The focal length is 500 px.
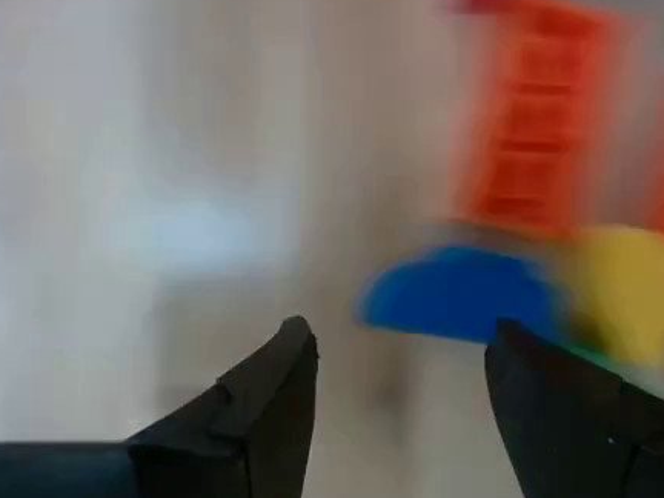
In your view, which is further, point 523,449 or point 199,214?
point 199,214

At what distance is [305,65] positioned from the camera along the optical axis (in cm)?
15.1

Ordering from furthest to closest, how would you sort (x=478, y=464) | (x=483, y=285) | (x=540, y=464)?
(x=478, y=464) → (x=483, y=285) → (x=540, y=464)

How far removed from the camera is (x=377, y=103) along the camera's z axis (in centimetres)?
15.2

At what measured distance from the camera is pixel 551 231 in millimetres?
134

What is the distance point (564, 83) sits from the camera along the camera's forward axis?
0.13 meters

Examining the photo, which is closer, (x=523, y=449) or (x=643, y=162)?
(x=523, y=449)

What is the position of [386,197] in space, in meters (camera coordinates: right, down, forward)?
(0.017, -0.016, 0.154)

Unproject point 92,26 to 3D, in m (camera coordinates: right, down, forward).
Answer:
(-0.070, -0.065, 0.150)

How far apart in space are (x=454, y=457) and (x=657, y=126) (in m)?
0.12

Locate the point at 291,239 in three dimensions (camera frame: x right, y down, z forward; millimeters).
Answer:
(-12, -3, 154)

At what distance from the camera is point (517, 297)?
0.453ft

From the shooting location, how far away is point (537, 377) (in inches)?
3.06

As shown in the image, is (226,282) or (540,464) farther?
(226,282)

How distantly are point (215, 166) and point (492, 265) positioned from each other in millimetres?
86

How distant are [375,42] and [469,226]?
0.06 meters

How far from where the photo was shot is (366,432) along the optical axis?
0.515ft

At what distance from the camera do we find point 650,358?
0.417ft

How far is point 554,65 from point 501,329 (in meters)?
0.08

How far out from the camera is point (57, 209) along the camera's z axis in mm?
152

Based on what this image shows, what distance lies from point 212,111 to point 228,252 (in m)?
0.04

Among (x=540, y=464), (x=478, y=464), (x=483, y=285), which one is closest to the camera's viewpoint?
(x=540, y=464)

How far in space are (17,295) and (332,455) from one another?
0.354 feet
